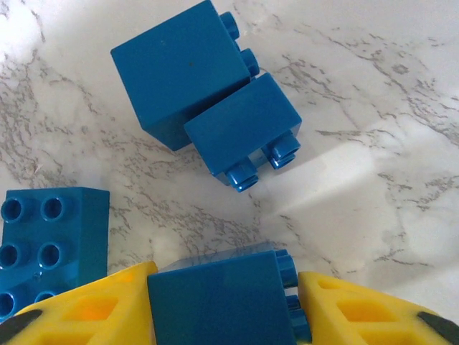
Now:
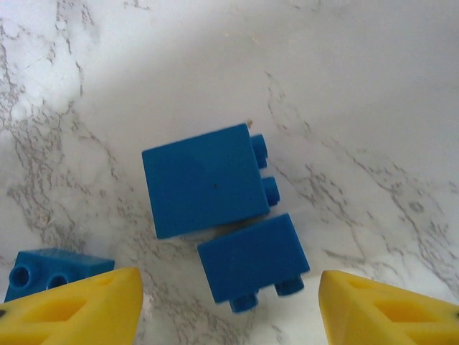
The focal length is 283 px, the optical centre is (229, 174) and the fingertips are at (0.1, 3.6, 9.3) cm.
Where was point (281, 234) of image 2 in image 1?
[266, 93]
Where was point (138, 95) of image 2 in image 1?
[101, 28]
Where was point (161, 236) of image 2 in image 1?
[146, 123]
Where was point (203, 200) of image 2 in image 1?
[181, 79]
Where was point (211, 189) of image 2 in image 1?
[187, 68]
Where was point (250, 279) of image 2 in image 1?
[243, 141]
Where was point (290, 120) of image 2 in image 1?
[258, 16]
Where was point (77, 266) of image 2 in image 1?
[68, 189]
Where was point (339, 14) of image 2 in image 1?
out of view
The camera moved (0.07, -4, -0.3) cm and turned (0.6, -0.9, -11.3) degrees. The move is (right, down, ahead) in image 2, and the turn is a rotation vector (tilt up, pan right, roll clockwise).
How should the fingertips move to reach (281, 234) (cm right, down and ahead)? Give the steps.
In image 1: (266, 93)
Lens distortion: small
Without the rotation = (266, 93) rotated by (-0.6, 0.9, 11.3) degrees = (285, 105)
Disparity in y = 105 - 234 = -129 px
Pixels from centre = 105 - 174 = -69 px
Depth = (focal length * move down - pixels from centre * move ahead) / disparity = (283 * (-4) - (-69) * (-0.3)) / (-129) = (-1132 - 20.7) / (-129) = -1152.7 / (-129) = 8.9 cm
Right of the camera = (x - centre x) * depth / focal length = (281 - 229) * 8.9 / 283 = 1.6 cm
Down from the camera = (y - centre y) * depth / focal length = (234 - 174) * 8.9 / 283 = 1.9 cm
From the fingertips = (right, down, depth) - fingertips = (1.6, 1.9, 8.9) - (0.1, 3.6, 9.3) = (1.5, -1.7, -0.4) cm
Would closing now pinch that exact spot? maybe
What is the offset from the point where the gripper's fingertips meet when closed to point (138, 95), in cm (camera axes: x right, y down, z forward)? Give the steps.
In image 1: (101, 28)
Lens distortion: small
Without the rotation = (101, 28) rotated by (-0.6, 0.9, 11.3) degrees = (137, 11)
Disparity in y = 11 - 95 = -84 px
Pixels from centre = 11 - 174 = -163 px
Depth = (focal length * move down - pixels from centre * move ahead) / disparity = (283 * (-4) - (-163) * (-0.3)) / (-84) = (-1132 - 48.9) / (-84) = -1180.9 / (-84) = 14.1 cm
Right of the camera = (x - centre x) * depth / focal length = (138 - 229) * 14.1 / 283 = -4.5 cm
Down from the camera = (y - centre y) * depth / focal length = (95 - 174) * 14.1 / 283 = -3.9 cm
From the fingertips = (right, down, depth) - fingertips = (-4.5, -3.9, 14.1) - (0.1, 3.6, 9.3) = (-4.6, -7.5, 4.8) cm
Would closing now pinch that exact spot? no
